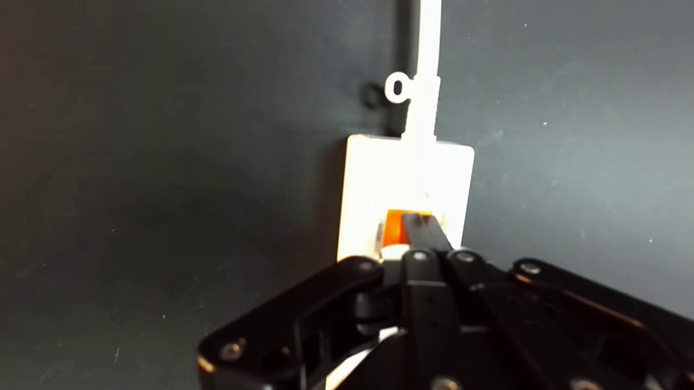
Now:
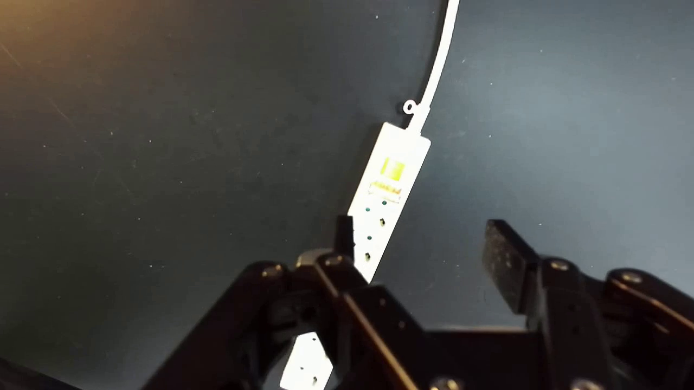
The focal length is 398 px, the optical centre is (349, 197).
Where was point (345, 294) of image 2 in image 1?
on the gripper
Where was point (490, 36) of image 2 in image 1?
out of view
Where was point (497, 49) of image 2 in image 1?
out of view
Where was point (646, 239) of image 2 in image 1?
out of view
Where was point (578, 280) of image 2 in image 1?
on the gripper
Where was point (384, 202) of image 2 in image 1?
hidden
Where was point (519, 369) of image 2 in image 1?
on the gripper
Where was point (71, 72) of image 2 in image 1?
out of view
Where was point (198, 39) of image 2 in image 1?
out of view
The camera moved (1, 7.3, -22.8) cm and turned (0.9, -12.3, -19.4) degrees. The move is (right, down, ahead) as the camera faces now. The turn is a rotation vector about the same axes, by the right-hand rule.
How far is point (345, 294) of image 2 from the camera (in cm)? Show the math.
Match in image 1: it moves with the camera, so can't triangulate
Depth by eye ~ 10.0 cm
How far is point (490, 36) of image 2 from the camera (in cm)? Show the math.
Match in image 1: out of view, so can't triangulate
Depth by eye ~ 39.8 cm
